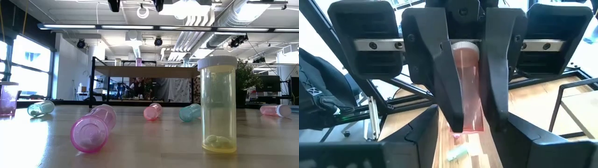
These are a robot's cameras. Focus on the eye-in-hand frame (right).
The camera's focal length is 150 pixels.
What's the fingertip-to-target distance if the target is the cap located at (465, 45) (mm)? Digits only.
46
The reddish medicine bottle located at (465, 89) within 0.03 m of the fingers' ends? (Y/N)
Y
